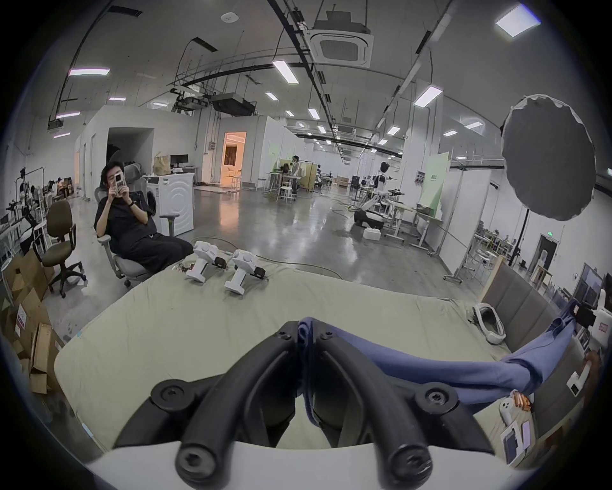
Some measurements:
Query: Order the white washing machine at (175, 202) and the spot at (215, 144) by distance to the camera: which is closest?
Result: The white washing machine at (175, 202) is closer to the camera.
